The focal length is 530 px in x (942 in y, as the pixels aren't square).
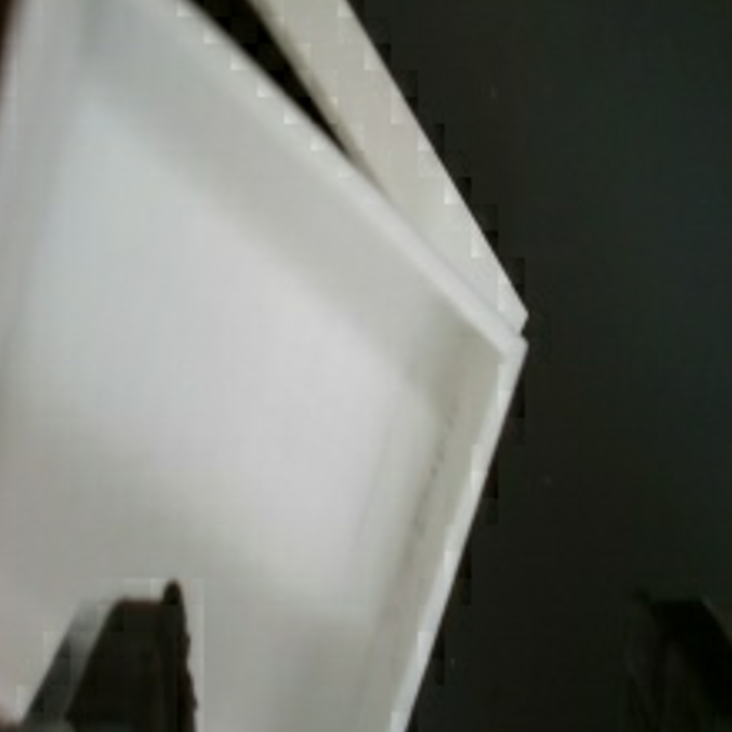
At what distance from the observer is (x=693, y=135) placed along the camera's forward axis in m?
0.270

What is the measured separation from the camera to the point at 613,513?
284 mm

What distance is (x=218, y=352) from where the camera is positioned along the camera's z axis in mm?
141

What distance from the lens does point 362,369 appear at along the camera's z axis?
0.149m

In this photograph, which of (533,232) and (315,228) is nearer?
(315,228)

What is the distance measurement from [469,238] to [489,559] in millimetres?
102

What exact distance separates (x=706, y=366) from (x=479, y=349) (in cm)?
20.8

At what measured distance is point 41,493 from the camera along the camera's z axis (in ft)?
0.446

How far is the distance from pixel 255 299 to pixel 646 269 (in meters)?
0.219

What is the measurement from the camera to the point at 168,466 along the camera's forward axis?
141mm

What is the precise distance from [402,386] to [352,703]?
0.056m

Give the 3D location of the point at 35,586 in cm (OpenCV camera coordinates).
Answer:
(-8.6, 3.2, 13.9)

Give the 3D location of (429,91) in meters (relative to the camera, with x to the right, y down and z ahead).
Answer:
(0.029, -0.071, 0.242)

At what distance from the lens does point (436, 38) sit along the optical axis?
240 millimetres

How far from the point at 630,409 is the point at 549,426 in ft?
0.151

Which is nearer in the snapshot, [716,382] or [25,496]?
[25,496]

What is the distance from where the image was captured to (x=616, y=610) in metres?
0.291

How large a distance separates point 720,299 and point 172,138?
28.3 centimetres

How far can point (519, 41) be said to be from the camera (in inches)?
9.75

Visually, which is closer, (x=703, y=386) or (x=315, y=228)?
(x=315, y=228)

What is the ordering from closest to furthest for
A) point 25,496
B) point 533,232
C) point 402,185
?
point 25,496 < point 402,185 < point 533,232

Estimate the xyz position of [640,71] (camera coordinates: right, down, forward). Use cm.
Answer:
(13.6, -8.2, 26.1)

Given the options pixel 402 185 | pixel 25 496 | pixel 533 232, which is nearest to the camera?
pixel 25 496
